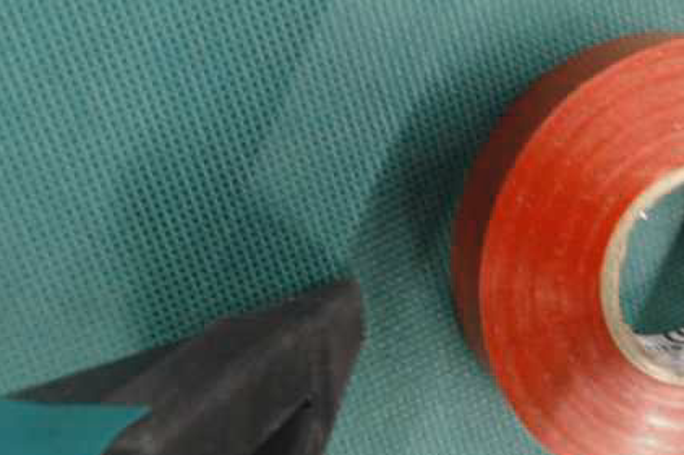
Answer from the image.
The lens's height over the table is 6 inches.
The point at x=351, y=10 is 0 inches above the table.
